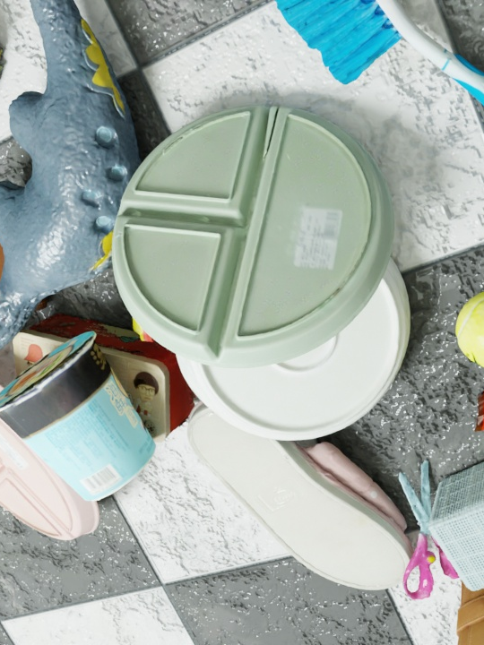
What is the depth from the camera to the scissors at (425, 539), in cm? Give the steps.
Opposite edges: (399, 473), (430, 595)
Real size parallel to the image plane ≈ 12.0 cm
Size in the image = √((430 − 399)² + (595 − 473)²) = 126 px
Focal length ≈ 820 px
Depth = focal length × real size ÷ size in the image = 820 × 12.0 ÷ 126 = 78.1 cm
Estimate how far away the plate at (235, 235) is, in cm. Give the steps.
Opposite edges: (112, 233), (394, 231)
Real size parallel to the image plane ≈ 22.0 cm
Size in the image = √((394 − 112)² + (233 − 231)²) = 282 px
Depth = focal length × real size ÷ size in the image = 820 × 22.0 ÷ 282 = 64.0 cm
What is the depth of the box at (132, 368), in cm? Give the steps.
Opposite edges: (16, 334), (189, 414)
Real size parallel to the image plane ≈ 18.5 cm
Size in the image = √((189 − 16)² + (414 − 334)²) = 191 px
Depth = focal length × real size ÷ size in the image = 820 × 18.5 ÷ 191 = 79.4 cm
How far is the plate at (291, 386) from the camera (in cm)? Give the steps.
Opposite edges: (195, 396), (409, 301)
Real size parallel to the image plane ≈ 19.7 cm
Size in the image = √((409 − 195)² + (396 − 301)²) = 234 px
Depth = focal length × real size ÷ size in the image = 820 × 19.7 ÷ 234 = 69.0 cm
